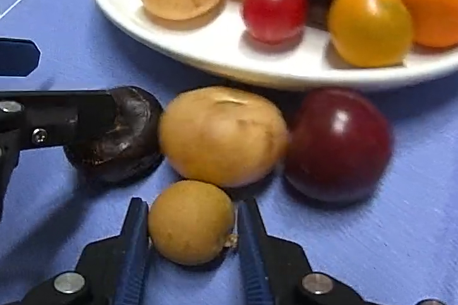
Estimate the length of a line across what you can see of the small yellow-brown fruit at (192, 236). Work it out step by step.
Real size ≈ 2.8 cm
Edge pixels: (192, 180), (192, 267)
Apparent size = 267 - 180 = 87 px
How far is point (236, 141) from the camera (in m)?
0.124
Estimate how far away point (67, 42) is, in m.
0.226
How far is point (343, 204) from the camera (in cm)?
13.5
